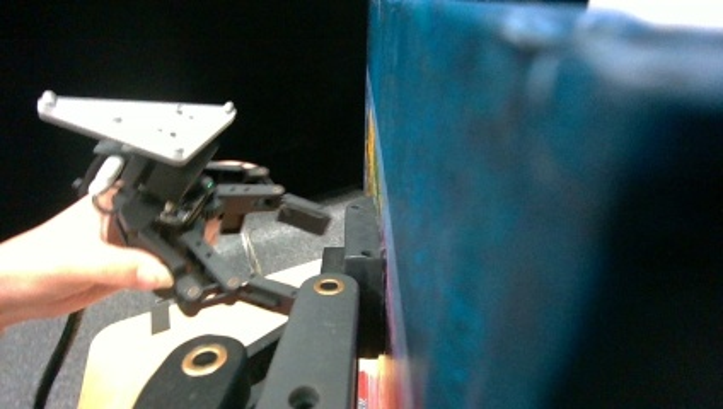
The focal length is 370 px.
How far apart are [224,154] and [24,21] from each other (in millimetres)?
580

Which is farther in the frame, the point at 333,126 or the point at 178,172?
the point at 333,126

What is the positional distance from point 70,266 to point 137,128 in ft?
0.316

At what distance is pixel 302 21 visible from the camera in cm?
117.3

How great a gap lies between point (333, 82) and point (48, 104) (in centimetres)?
121.6

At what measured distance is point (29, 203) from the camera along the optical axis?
106.1cm

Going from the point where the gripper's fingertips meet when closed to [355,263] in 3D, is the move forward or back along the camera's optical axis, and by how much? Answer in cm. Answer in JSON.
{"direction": "back", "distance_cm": 1.8}

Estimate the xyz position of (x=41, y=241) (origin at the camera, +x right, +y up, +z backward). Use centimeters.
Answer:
(-19.9, -2.3, -23.0)

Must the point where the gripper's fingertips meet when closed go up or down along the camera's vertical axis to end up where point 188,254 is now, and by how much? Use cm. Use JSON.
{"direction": "down", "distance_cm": 2.4}

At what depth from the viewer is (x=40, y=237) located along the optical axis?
23.1 cm

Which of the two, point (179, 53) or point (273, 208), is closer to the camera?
point (273, 208)

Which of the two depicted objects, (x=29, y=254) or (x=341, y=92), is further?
(x=341, y=92)

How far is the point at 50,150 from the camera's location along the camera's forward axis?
40.08 inches

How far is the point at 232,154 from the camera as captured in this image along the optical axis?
4.253 feet

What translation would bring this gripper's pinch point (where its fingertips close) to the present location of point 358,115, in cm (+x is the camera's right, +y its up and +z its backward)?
(-1.4, 36.3, -136.2)

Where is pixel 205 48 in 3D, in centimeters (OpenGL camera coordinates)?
(-45.1, 45.5, -107.3)

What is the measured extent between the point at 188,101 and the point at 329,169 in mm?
613

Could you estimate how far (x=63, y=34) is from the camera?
35.68 inches

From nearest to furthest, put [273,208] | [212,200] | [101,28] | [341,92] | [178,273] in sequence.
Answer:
[178,273], [212,200], [273,208], [101,28], [341,92]

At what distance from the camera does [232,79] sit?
45.59 inches

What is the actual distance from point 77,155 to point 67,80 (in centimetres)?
21.6

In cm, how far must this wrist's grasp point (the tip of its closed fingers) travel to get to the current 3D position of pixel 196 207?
17.5

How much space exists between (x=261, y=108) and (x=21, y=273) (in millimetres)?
1101

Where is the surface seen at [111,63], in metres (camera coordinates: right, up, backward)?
(-0.665, 0.377, -0.983)

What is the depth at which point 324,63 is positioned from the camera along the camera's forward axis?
128.9 centimetres

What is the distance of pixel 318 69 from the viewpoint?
4.223ft

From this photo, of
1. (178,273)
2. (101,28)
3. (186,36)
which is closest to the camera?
(178,273)
